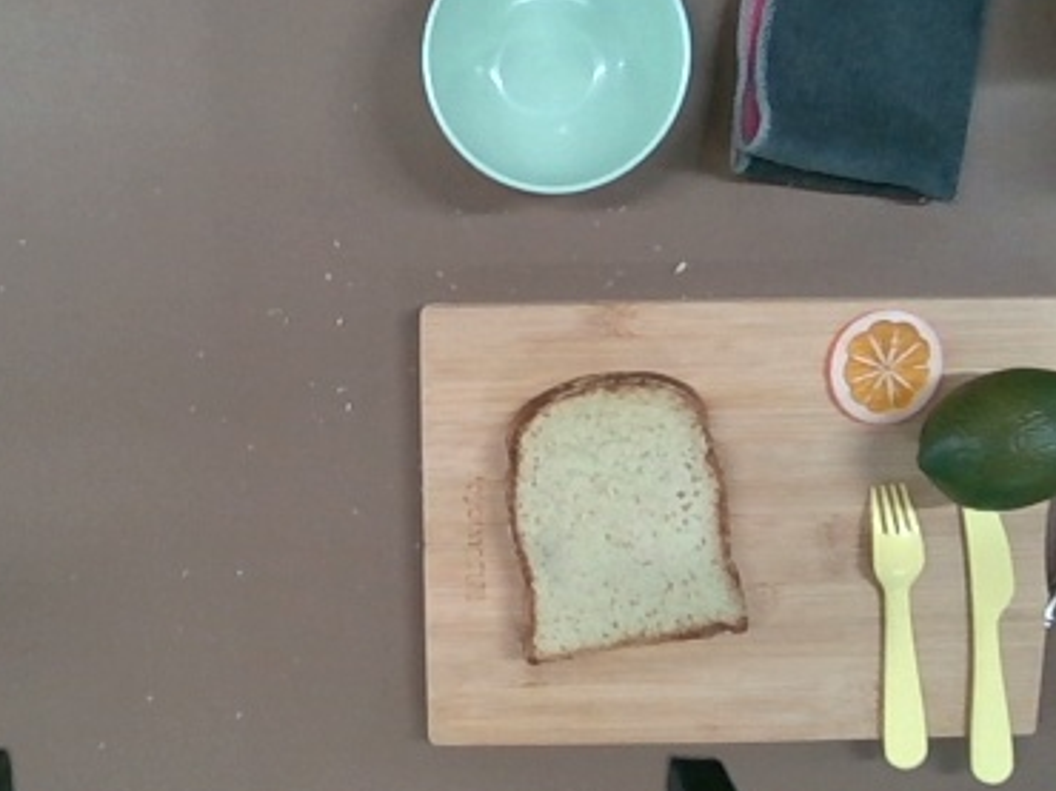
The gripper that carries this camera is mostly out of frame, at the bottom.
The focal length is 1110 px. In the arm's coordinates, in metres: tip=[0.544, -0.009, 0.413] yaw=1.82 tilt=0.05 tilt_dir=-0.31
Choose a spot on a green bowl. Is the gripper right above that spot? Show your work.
Green bowl: pixel (557, 55)
Where the gripper would land: (414, 373)
Gap right in the image: about 0.071 m
Gap up in the image: about 0.157 m
Image right, in the arm's axes = (cos(yaw), sin(yaw)) = (cos(1.82), sin(1.82)) = (-0.247, 0.969)
Image up, in the arm's axes = (-sin(yaw), cos(yaw)) = (-0.969, -0.247)
Move = gap right * image right + gap up * image up = 0.071 * (-0.247, 0.969) + 0.157 * (-0.969, -0.247) = (-0.170, 0.030) m
New position = tip + move = (0.544, -0.009) + (-0.170, 0.030) = (0.374, 0.021) m
Distance to move = sqrt((-0.170)^2 + 0.030^2) = 0.173 m
Lined up (within 0.02 m)? 0.173 >= 0.02, so no
